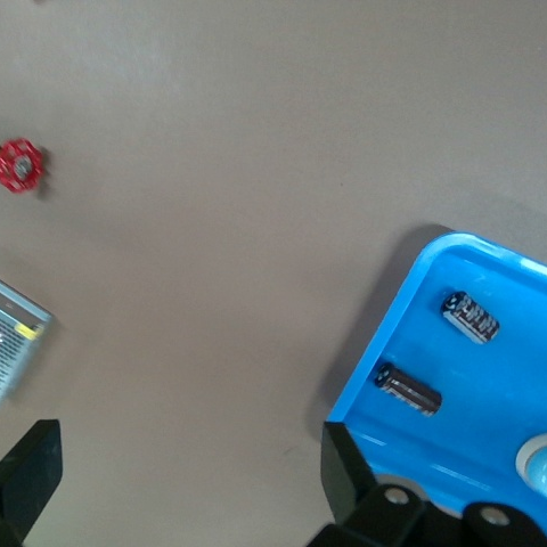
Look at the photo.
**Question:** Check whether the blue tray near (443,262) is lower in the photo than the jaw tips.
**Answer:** No.

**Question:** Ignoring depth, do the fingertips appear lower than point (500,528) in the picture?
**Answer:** No.

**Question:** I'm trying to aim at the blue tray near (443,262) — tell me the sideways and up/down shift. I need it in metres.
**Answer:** Just 0.228 m right and 0.054 m up.

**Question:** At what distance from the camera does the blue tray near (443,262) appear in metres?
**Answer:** The camera is 0.427 m from the blue tray near (443,262).

